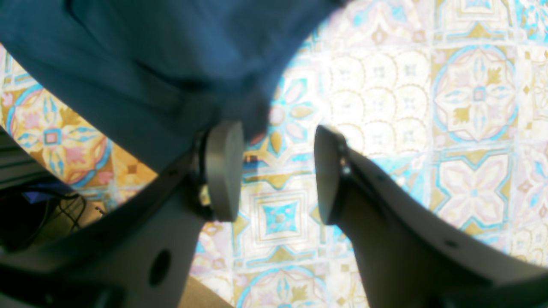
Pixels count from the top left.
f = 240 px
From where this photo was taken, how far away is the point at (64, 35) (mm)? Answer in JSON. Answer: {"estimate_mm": 176}
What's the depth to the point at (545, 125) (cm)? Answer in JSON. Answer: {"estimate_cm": 21.4}
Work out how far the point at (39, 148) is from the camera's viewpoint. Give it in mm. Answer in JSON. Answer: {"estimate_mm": 185}
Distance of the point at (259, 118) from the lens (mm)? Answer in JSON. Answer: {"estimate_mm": 197}
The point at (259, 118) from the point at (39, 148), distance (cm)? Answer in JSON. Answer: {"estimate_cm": 17.7}
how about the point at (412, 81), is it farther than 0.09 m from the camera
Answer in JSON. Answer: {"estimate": true}
